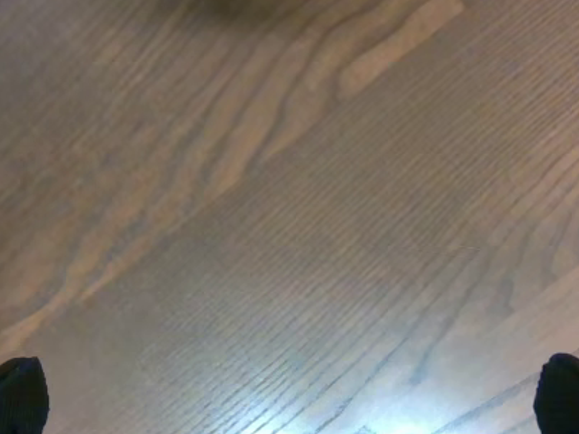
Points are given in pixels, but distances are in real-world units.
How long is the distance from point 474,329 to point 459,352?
1.9cm

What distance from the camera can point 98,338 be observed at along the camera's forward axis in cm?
31.5

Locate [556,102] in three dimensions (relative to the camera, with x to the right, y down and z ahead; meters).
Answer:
(0.175, -0.075, 0.303)

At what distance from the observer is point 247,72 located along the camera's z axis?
0.310 m

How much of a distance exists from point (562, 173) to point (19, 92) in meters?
0.366

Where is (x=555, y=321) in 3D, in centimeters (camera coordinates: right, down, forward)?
(17.7, 6.9, 30.5)

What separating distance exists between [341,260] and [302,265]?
0.026 m

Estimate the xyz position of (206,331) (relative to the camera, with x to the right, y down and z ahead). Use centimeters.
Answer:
(-5.6, 7.7, 31.3)

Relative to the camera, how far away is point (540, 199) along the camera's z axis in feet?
0.998

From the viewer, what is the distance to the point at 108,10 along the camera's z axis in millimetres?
312

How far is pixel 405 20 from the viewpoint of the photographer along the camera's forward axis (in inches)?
12.06

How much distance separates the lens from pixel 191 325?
31.3cm

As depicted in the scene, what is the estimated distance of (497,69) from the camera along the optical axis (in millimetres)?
305

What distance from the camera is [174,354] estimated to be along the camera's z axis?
1.029 feet

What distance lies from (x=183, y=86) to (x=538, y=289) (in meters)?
0.271

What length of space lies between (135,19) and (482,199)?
258 mm

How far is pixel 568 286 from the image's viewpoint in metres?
0.305

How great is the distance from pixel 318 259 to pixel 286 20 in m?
0.159
